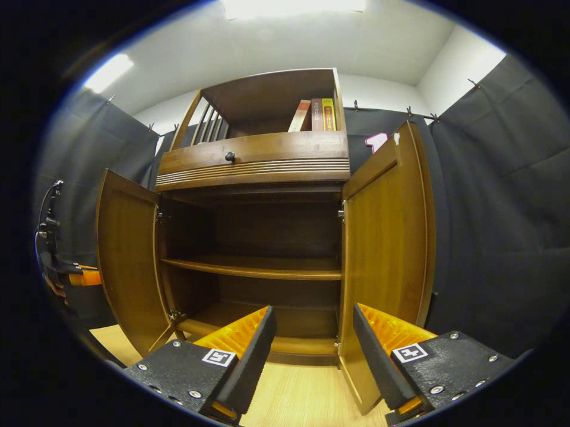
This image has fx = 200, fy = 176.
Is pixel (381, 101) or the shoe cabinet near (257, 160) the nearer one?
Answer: shoe cabinet near (257, 160)
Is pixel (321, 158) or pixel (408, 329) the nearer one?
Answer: pixel (408, 329)
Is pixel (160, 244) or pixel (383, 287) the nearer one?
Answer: pixel (383, 287)
